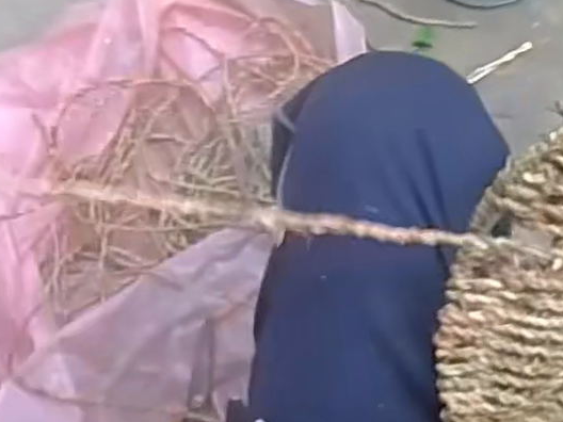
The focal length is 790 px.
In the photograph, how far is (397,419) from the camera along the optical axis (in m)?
0.365

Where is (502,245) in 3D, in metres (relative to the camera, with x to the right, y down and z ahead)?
(0.095, 0.015, 0.330)

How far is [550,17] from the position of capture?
0.904 metres

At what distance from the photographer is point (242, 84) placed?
0.925 m

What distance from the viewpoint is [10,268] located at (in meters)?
0.893

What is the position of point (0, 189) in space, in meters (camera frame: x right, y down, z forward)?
(-0.284, -0.023, 0.919)

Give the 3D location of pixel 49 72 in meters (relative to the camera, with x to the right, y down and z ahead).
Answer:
(-0.252, -0.156, 0.980)

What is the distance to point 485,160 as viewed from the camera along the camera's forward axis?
408 mm

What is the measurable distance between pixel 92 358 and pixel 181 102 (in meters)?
0.295

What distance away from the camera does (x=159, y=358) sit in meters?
0.835

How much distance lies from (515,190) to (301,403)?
0.472ft

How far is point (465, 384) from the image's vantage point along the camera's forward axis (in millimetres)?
352

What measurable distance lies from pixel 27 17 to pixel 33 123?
17.0 cm

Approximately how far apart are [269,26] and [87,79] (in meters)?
0.207

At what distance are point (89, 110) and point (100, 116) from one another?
0.043 feet

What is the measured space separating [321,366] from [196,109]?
24.01 inches

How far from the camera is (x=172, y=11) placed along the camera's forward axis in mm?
963

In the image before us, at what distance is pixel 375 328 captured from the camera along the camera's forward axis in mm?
376
